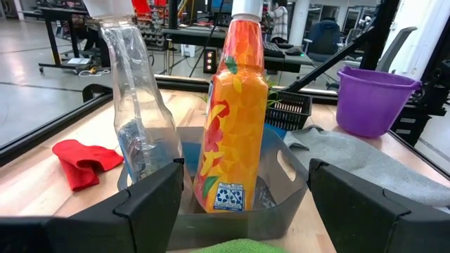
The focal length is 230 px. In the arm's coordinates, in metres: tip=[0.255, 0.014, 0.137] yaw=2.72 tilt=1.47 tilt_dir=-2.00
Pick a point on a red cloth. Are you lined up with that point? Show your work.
Red cloth: at (83, 161)
Spot straight below the gripper: below the picture
Gap right in the picture ≈ -0.202 m
Gap up in the picture ≈ 0.174 m
Picture right, in the arm's axes = (cos(yaw), sin(yaw)) = (cos(2.72), sin(2.72)) = (-0.912, 0.409)
Picture up, in the arm's axes = (-sin(yaw), cos(yaw)) = (-0.409, -0.912)
Move = gap right × picture right + gap up × picture up = -0.202 × (-0.912, 0.409) + 0.174 × (-0.409, -0.912) = (0.113, -0.241) m
Target = tip + move = (0.255, 0.014) + (0.113, -0.241) = (0.368, -0.227) m
Length of the move = √(0.113² + (-0.241)²) = 0.266 m
Lined up (within 0.02 m)? 0.266 ≥ 0.02, so no
